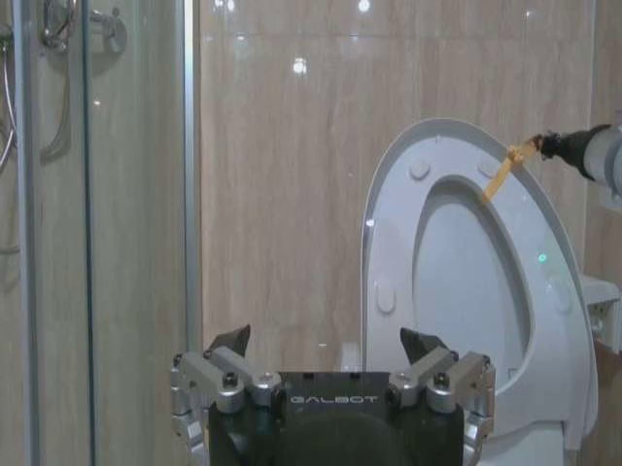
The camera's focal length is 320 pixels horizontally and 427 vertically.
Q1. Give the depth of the spot at (250, 129) relative to the camera. Answer in a sentence.
A1. The spot at (250, 129) has a depth from the camera of 86.8 centimeters.

Q2. Which of the two, the spot at (278, 282) or the spot at (50, 389), is further from the camera? Answer in a sentence.
A2. Of the spot at (278, 282) and the spot at (50, 389), the more remote from the camera is the spot at (278, 282).

Q3. From the camera's point of view, which is nearer: the spot at (417, 193) or the spot at (196, 19)? Answer in a sentence.
A3. For the spot at (417, 193) versus the spot at (196, 19), closer to the camera is the spot at (417, 193).

Q4. Tell me the distance from the camera to the spot at (318, 230). Answer in a sentence.
A4. Along the camera's viewing axis, the spot at (318, 230) is 86.6 centimeters out.

Q5. what is distance between the spot at (250, 129) and the spot at (417, 193)
Answer in a sentence.
A5. The distance from the spot at (250, 129) to the spot at (417, 193) is 48.9 centimeters.

Q6. How far off is the spot at (209, 273) from whoever took this picture? Answer in a sentence.
A6. The depth of the spot at (209, 273) is 86.5 centimeters.

Q7. how far between the spot at (318, 230) and the spot at (209, 273)
Answer in a sentence.
A7. The straight-line distance between the spot at (318, 230) and the spot at (209, 273) is 31.2 centimeters.

